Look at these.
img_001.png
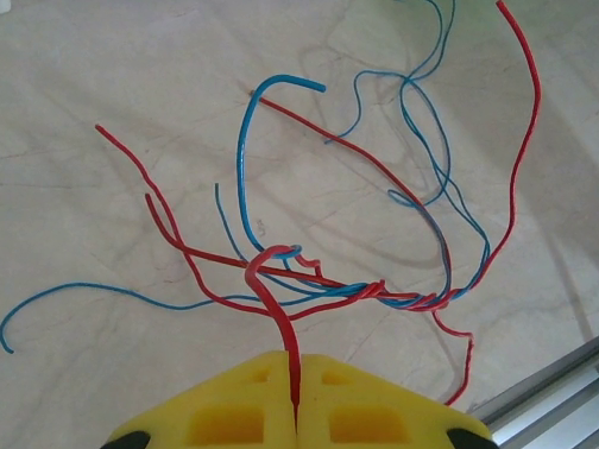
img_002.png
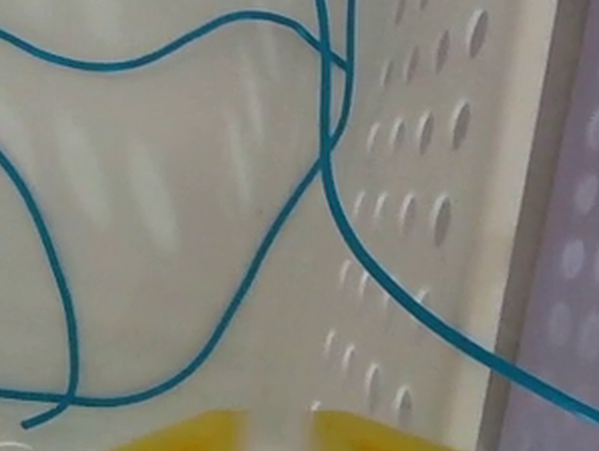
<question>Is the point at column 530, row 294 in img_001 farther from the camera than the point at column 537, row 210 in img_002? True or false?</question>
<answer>true</answer>
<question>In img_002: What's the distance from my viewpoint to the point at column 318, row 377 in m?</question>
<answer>0.186 meters</answer>
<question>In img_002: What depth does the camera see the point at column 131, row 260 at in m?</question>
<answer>0.179 meters</answer>
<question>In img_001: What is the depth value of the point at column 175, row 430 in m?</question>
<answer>0.065 meters</answer>
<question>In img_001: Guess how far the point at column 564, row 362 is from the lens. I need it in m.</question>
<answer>0.366 meters</answer>
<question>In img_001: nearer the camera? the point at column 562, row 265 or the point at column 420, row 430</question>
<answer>the point at column 420, row 430</answer>
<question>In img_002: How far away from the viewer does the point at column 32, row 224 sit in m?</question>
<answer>0.176 meters</answer>
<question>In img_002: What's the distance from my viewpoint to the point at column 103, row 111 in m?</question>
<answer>0.176 meters</answer>
